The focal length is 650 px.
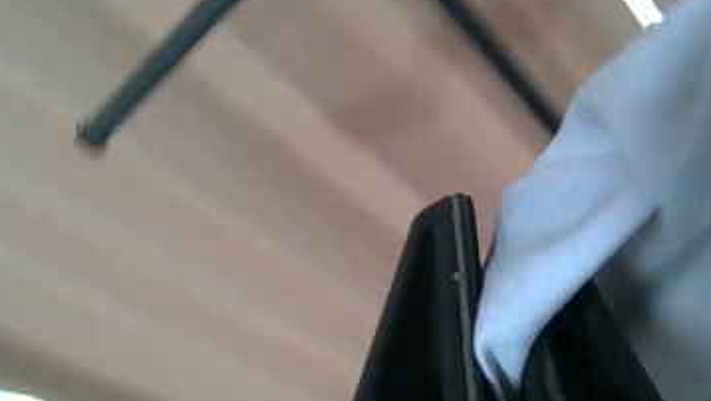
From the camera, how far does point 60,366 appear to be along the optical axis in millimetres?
1402

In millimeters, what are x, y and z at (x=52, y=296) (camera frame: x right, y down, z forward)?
(-540, 175, 1228)

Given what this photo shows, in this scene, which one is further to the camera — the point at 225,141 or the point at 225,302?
the point at 225,302

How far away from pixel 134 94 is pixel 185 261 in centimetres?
64.1

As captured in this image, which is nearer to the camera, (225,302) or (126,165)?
(126,165)

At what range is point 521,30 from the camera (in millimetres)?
805

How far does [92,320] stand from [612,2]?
41.36 inches

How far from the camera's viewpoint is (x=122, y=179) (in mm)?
999

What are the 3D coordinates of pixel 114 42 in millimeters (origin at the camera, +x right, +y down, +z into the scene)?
(-298, -195, 868)

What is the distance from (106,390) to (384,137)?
0.94 metres

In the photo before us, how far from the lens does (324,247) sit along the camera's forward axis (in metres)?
1.06

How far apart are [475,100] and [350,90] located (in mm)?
162

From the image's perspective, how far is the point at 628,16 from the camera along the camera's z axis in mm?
752

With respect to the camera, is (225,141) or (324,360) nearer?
(225,141)

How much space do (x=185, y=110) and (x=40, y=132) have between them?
0.22 meters

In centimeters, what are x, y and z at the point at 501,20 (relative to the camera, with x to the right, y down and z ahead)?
(17.6, -21.8, 79.4)

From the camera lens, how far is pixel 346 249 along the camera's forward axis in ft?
3.51

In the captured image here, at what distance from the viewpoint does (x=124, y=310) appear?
1239 millimetres

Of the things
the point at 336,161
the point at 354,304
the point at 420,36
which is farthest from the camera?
the point at 354,304

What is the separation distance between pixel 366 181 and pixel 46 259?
57.6 cm

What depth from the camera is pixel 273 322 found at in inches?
48.19

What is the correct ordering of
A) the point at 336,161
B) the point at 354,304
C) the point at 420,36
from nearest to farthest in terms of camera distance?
the point at 420,36, the point at 336,161, the point at 354,304

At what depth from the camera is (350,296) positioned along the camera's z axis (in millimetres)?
1149
